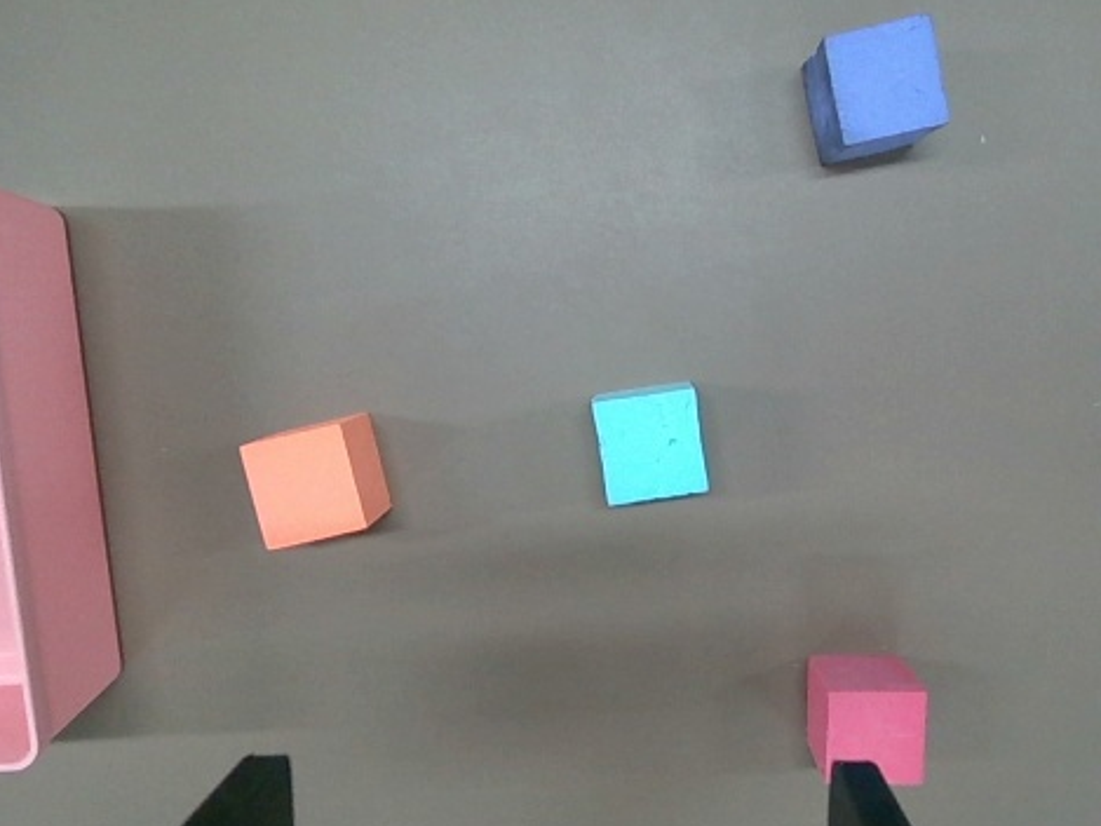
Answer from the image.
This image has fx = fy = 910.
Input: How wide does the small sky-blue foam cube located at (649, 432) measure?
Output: approx. 5.6 cm
